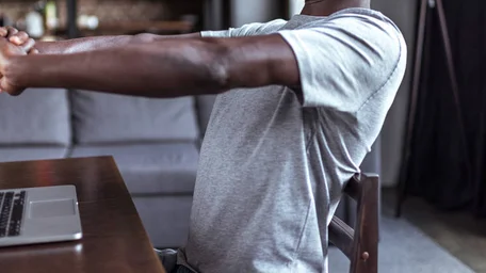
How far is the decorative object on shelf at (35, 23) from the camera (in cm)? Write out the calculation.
Endpoints: (32, 9), (36, 38)
Actual size ≈ 24.2 cm
Size in pixels = √((36 − 32)² + (38 − 9)²) = 29 px
Focal length ≈ 640 px
Depth = focal length × actual size ÷ size in pixels = 640 × 24.2 ÷ 29 = 534.1 cm
